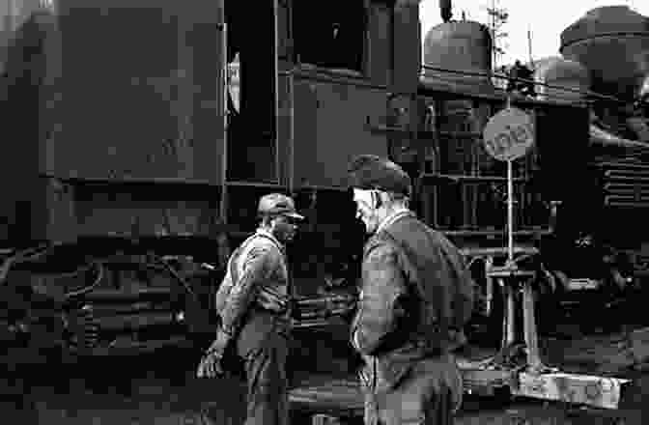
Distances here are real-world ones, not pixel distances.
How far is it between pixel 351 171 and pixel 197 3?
11.4 ft

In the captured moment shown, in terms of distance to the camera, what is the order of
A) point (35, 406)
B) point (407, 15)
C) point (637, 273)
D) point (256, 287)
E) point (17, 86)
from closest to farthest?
point (256, 287)
point (35, 406)
point (17, 86)
point (407, 15)
point (637, 273)

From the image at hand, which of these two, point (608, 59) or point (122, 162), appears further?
point (608, 59)

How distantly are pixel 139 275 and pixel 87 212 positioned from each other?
0.62 m

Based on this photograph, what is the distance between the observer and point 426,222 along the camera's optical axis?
738 cm

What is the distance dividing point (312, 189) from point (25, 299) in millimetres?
2604

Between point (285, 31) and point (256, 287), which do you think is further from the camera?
point (285, 31)

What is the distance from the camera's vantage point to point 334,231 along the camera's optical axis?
6703mm

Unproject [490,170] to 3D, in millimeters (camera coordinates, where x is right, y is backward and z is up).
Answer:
(1978, -8562, 502)

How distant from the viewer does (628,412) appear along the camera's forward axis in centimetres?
555

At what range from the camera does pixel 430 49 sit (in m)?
11.0

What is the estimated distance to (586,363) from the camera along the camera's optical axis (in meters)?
7.41

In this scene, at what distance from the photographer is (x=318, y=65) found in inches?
266

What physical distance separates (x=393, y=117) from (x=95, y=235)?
311 centimetres

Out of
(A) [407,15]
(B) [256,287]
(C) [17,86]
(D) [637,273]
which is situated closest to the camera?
(B) [256,287]

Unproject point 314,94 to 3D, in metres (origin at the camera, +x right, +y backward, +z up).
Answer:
(-0.09, -6.59, 1.09)

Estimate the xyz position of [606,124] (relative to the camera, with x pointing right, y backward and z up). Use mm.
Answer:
(4276, -10891, 1342)

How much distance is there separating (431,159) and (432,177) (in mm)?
181

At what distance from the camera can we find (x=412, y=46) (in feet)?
23.9

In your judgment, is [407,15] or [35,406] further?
[407,15]

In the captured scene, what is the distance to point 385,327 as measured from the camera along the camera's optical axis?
2.59 meters

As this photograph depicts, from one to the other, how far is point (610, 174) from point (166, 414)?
267 inches

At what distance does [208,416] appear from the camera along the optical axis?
16.9 feet
